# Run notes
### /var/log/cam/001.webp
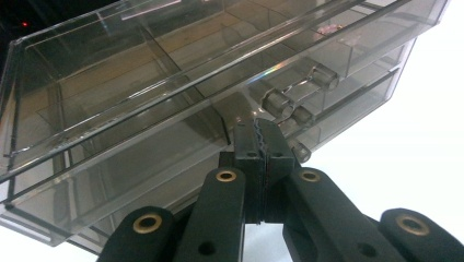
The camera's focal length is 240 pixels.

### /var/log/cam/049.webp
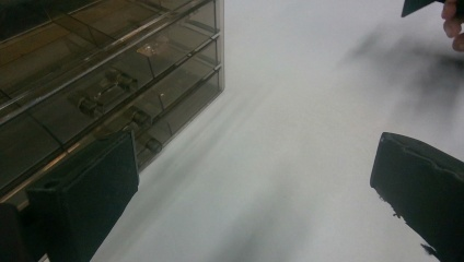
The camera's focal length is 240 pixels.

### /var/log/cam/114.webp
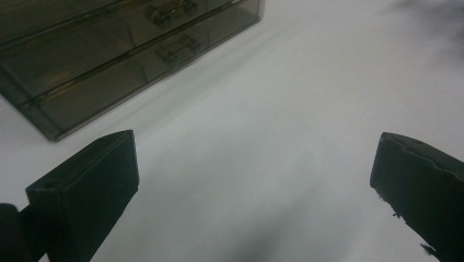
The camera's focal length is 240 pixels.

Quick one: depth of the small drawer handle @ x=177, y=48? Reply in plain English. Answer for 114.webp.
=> The depth is 201 mm.
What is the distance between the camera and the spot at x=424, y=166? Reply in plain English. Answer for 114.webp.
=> 67 mm, roughly.
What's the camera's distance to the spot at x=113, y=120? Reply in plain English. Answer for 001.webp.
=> Roughly 72 mm from the viewpoint.
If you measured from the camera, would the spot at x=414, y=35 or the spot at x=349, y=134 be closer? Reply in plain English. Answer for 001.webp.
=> The spot at x=414, y=35 is in front.
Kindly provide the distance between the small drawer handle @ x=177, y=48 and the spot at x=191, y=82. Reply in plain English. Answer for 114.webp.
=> They're about 30 mm apart.
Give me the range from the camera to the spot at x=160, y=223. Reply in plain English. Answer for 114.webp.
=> Depth: 143 mm.
